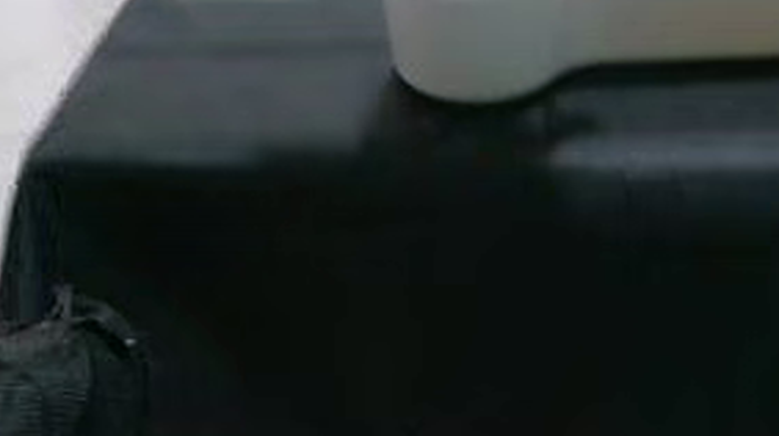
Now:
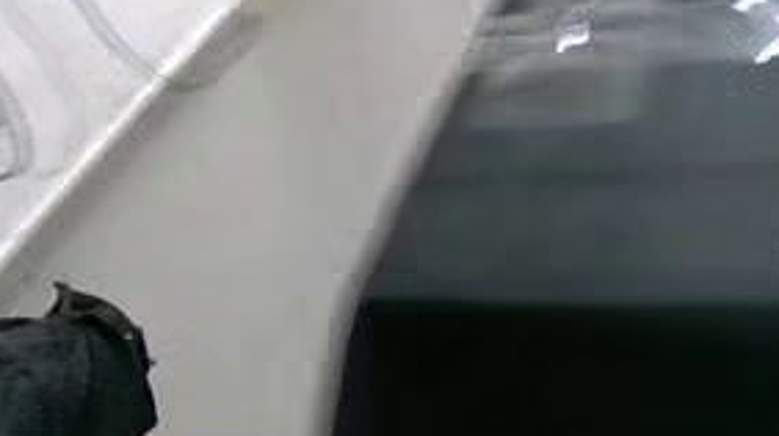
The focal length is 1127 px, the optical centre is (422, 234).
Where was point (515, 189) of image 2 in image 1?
[189, 59]
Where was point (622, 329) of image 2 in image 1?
[259, 188]
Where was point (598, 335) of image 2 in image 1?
[238, 193]
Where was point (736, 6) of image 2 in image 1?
out of view
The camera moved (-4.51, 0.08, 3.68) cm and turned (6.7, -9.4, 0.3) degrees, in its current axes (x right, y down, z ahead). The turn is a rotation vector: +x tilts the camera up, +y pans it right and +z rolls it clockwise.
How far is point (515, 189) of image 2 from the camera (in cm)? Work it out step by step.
In image 1: (189, 59)
Lens distortion: small
Without the rotation = (189, 59) rotated by (-6.7, 9.4, -0.3) degrees = (378, 195)
Parallax in x = 378 − 515 = -137 px
Pixels from centre = 378 − 422 = -44 px
Depth = (focal length × move right − pixels from centre × move ahead) ÷ parallax = (1127 × (-4.51) − (-44) × 3.68) ÷ (-137) = (-5082.77 − (-161.92)) ÷ (-137) = -4920.85 ÷ (-137) = 35.9 cm
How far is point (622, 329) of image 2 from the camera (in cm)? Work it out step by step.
In image 1: (259, 188)
Lens distortion: small
Without the rotation = (259, 188) rotated by (-6.7, 9.4, -0.3) degrees = (445, 320)
Parallax in x = 445 − 622 = -177 px
Pixels from centre = 445 − 422 = 23 px
Depth = (focal length × move right − pixels from centre × move ahead) ÷ parallax = (1127 × (-4.51) − 23 × 3.68) ÷ (-177) = (-5082.77 − 84.64) ÷ (-177) = -5167.41 ÷ (-177) = 29.2 cm
